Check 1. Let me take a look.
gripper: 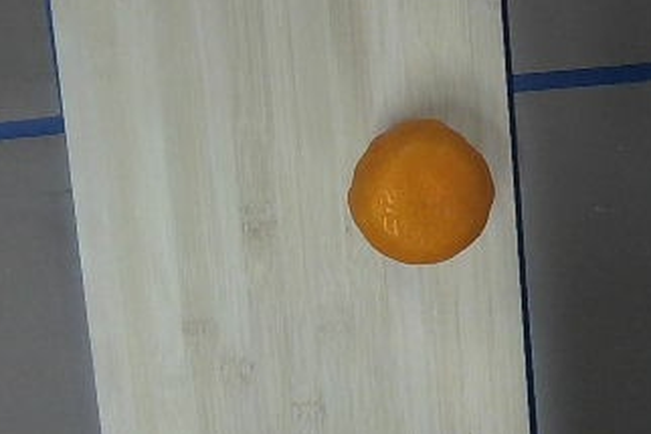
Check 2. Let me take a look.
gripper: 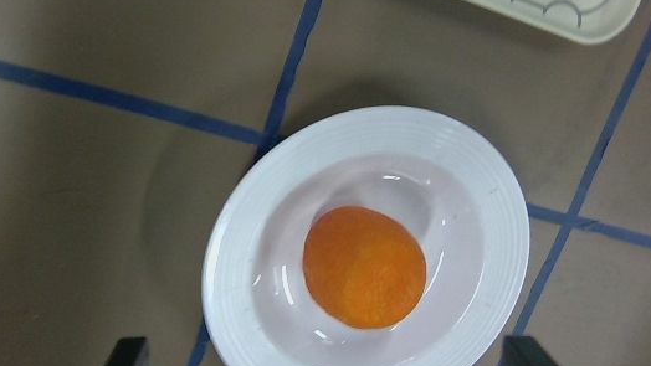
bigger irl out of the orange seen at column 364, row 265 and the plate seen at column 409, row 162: the plate
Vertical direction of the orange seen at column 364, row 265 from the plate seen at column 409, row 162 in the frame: down
